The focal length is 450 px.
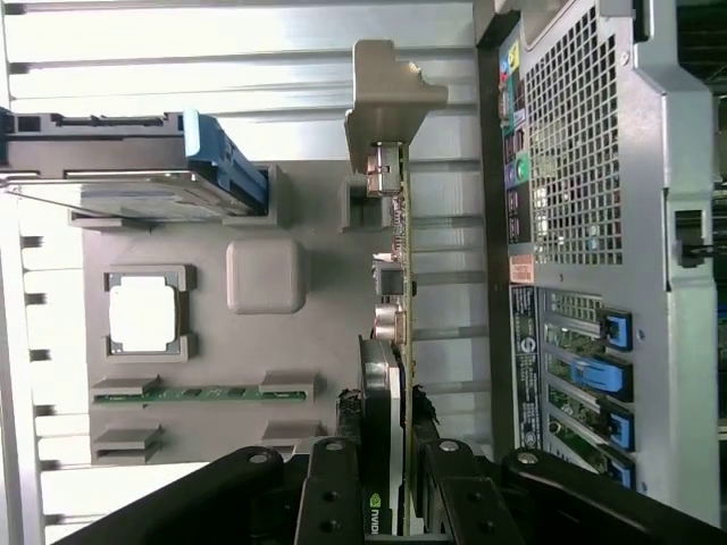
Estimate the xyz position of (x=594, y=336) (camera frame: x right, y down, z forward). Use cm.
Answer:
(10.6, 2.7, 20.4)

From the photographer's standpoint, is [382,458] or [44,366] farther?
[44,366]

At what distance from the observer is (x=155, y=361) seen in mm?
297

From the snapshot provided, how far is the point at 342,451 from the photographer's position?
4.06 inches

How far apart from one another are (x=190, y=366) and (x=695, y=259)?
290mm

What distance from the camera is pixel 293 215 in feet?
1.018

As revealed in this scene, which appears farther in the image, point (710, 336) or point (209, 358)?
point (209, 358)

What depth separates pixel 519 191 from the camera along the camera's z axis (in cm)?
28.0

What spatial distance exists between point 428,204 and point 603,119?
14.4cm

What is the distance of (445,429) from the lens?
0.322 m

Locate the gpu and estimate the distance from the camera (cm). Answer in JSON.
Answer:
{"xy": [399, 284], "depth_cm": 14.4}

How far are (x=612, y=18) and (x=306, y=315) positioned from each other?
23.4cm

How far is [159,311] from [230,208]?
3.86 inches

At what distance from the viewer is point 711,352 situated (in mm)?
154

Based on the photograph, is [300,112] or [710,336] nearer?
[710,336]

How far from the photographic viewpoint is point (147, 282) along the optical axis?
0.293 meters

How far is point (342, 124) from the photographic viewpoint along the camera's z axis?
315 mm

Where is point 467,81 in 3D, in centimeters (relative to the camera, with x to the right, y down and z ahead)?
(7.4, -14.0, 31.6)
